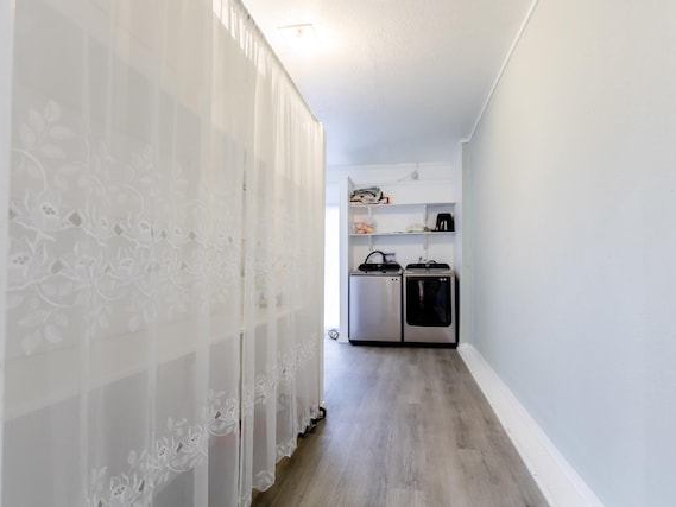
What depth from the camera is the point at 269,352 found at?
146 centimetres

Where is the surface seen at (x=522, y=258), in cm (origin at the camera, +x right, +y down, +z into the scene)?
(116, 3, 209)

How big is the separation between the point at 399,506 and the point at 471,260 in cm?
289

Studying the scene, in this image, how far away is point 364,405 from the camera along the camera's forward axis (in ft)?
7.88

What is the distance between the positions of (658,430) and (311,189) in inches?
70.3

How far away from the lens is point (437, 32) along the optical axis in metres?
2.07

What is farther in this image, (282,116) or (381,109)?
(381,109)

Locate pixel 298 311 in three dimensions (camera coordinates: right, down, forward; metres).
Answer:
(-0.21, 0.31, 1.83)

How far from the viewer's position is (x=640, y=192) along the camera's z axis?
101 cm

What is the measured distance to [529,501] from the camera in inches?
54.2

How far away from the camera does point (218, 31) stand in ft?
3.63

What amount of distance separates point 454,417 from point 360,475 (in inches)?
34.9

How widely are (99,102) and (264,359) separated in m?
1.06

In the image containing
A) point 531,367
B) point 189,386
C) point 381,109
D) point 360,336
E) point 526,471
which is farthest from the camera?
point 360,336

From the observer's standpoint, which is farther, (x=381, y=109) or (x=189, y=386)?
(x=381, y=109)

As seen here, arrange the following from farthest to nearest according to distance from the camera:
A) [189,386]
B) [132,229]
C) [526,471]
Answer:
[526,471] > [189,386] > [132,229]

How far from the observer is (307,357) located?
193 cm

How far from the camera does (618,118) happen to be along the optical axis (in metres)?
1.11

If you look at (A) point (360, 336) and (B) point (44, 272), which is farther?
(A) point (360, 336)

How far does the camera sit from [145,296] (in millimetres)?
816

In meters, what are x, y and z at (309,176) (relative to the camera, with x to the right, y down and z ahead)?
(-0.17, -0.46, 2.01)

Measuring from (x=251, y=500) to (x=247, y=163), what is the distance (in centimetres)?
132

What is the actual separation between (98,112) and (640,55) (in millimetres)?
1476
